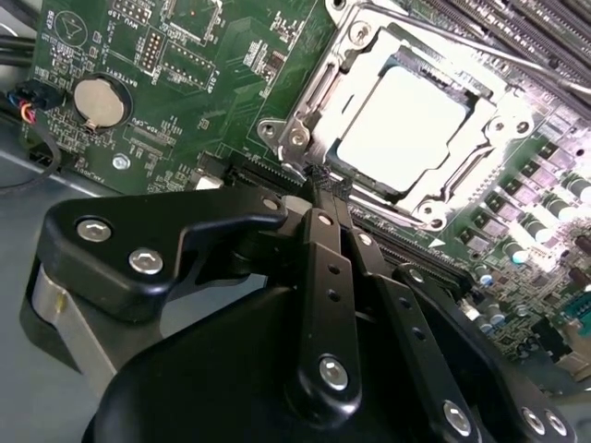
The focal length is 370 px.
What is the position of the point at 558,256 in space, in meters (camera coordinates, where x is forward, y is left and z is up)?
(0.191, -0.139, -0.019)

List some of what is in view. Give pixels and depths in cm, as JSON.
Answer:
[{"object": "cover", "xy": [325, 82], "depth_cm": 14.2}, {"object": "cpu", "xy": [399, 129], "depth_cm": 14.9}, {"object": "thin lever", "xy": [434, 31], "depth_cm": 13.6}]

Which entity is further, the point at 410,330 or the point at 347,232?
the point at 347,232

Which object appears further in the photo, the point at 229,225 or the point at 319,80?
the point at 319,80

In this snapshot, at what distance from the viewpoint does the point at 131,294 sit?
0.067 m

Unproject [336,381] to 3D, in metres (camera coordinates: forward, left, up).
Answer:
(0.061, -0.007, -0.027)

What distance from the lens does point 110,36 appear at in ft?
0.463

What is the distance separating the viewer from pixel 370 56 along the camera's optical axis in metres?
0.137

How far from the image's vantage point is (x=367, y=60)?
5.40 inches

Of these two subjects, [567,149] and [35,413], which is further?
[35,413]

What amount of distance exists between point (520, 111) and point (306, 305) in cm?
13.4

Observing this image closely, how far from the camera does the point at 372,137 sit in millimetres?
152

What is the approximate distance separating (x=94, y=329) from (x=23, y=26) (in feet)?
0.507

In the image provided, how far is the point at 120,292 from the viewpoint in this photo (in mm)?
66

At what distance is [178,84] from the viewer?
0.150m

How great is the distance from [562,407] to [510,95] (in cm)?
15.3

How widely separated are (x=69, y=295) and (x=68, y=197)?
0.111 m

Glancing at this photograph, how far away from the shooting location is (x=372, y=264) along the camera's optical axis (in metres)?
0.111
